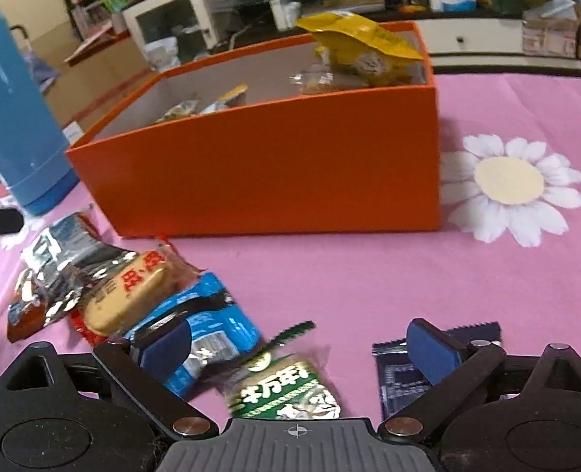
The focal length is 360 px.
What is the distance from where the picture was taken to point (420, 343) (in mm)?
111

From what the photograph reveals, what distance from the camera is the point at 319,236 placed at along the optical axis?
254mm

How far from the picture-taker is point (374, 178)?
0.688 ft

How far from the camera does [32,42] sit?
156.2cm

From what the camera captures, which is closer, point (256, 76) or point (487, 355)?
point (487, 355)

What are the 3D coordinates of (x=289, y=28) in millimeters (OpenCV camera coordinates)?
(-9, -901, 1385)

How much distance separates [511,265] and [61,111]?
5.135 ft

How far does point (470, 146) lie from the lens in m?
0.286

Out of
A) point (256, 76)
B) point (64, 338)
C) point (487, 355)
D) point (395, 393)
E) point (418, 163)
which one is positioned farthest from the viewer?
point (256, 76)

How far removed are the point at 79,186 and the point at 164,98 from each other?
210 mm

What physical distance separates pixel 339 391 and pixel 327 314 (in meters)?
0.049

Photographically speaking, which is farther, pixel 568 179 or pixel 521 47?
pixel 521 47

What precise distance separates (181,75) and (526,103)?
390mm

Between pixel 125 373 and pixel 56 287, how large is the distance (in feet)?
0.680

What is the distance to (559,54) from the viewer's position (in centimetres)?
104.3

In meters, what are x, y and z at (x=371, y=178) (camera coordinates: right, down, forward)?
(0.048, -0.035, 0.209)

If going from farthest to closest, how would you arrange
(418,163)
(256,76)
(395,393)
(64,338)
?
1. (256,76)
2. (64,338)
3. (418,163)
4. (395,393)

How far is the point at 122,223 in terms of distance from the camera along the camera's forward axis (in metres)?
0.299

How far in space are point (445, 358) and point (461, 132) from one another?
0.904 ft

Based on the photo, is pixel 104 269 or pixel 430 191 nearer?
pixel 430 191

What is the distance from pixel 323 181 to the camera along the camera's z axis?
220mm

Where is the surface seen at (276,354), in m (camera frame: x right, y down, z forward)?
(-0.008, 0.066, 0.193)

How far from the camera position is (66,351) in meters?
0.237
